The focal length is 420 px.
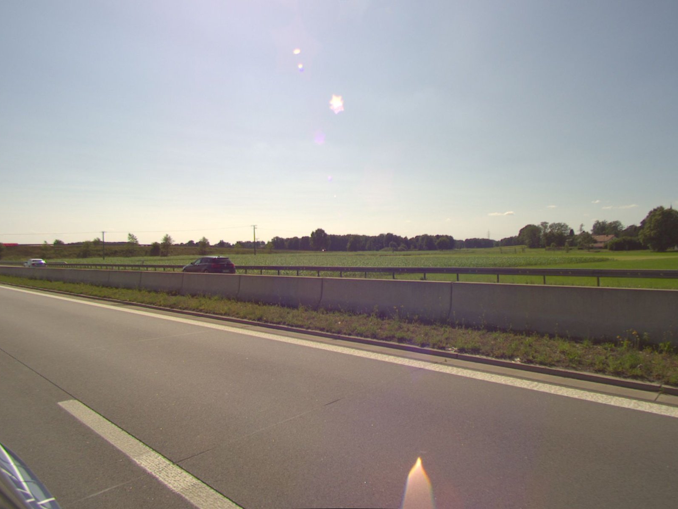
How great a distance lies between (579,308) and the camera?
6.52 metres

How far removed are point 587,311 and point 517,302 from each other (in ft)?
3.54

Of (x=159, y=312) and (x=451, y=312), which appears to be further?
(x=159, y=312)

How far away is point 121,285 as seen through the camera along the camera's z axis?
18635 mm

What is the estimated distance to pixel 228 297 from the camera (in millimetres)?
12734

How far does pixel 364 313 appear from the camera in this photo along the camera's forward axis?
9169 millimetres

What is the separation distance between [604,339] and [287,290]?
24.0 feet

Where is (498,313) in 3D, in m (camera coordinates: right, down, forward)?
(2.81, 1.00, 7.36)

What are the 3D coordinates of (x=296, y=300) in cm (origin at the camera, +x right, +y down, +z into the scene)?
(-109, 115, 1084)

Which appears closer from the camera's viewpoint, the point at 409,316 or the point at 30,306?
the point at 409,316

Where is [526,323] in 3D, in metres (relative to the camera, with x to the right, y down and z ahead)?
(3.11, 1.11, 6.96)

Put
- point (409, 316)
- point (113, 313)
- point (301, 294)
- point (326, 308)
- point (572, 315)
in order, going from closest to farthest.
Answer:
point (572, 315), point (409, 316), point (326, 308), point (301, 294), point (113, 313)

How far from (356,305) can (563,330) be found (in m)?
4.28

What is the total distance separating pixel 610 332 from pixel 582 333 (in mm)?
369

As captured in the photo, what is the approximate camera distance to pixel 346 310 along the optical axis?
9604mm

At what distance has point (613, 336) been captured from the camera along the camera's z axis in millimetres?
6062

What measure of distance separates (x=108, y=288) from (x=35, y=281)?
12845 mm

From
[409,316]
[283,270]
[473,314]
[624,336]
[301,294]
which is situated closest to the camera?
[624,336]

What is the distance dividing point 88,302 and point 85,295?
310 cm

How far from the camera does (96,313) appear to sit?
40.1 feet

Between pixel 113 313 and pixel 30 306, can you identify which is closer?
pixel 113 313

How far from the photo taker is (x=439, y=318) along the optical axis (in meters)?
7.97

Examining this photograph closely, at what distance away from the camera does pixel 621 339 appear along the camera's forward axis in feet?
19.6
